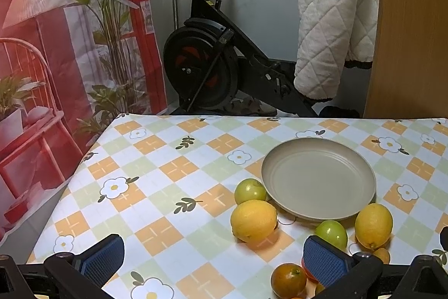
Q: Who's farther from the camera here, the exercise bike or the beige plate?
A: exercise bike
Q: Tell me the width of the lemon @ [255, 217] in the real world. Answer in millimeters.
A: 63
